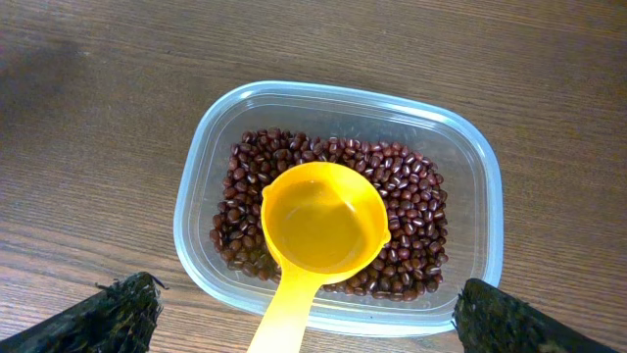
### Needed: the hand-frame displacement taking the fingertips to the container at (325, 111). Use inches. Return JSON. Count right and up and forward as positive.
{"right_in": 0.3, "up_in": 1.2, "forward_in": 4.2}

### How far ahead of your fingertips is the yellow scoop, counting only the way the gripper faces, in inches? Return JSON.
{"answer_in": 3.3}

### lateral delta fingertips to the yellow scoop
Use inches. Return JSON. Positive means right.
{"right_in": 0.3}

